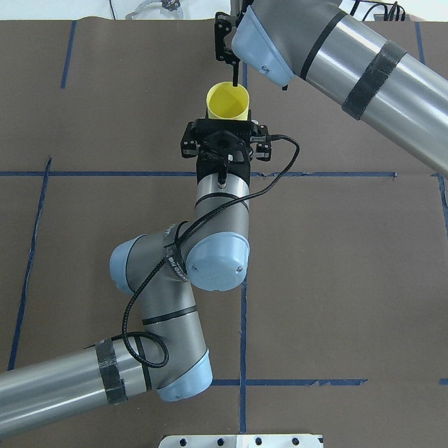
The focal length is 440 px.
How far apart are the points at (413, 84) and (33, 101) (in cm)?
84.2
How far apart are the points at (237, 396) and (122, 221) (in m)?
0.392
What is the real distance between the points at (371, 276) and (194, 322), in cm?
38.2
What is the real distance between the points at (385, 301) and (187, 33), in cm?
73.9
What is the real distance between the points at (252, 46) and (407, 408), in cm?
62.9
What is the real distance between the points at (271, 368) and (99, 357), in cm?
32.2
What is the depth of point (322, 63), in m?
0.427
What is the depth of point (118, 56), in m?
0.998
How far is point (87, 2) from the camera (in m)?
1.195
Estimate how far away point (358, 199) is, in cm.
88.3
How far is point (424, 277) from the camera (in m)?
0.825
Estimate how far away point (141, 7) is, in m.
1.191
